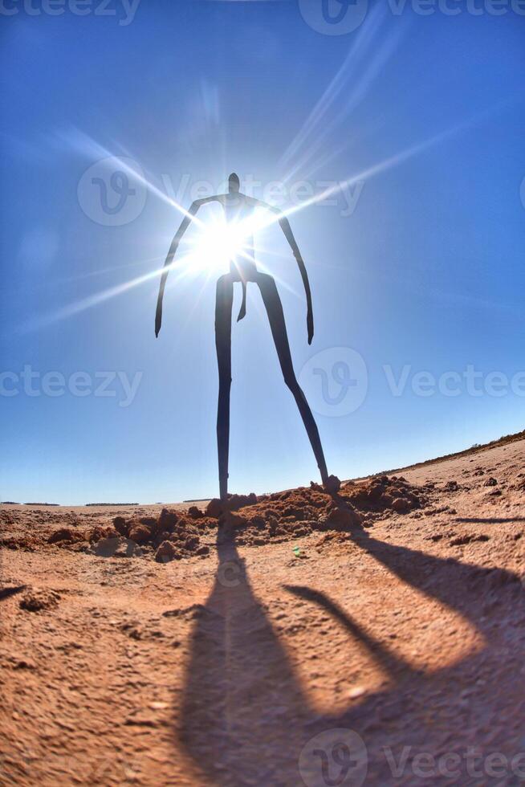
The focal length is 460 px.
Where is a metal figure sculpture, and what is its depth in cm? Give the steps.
Pixel: (273, 307)
Endpoints: (229, 175), (331, 491)
Apparent size = sqrt((331 - 229)**2 + (491 - 175)**2) = 332 px
Actual size ~ 174.0 cm
Depth = focal length * actual size / apparent size = 460 * 174.0 / 332 = 241.1 cm
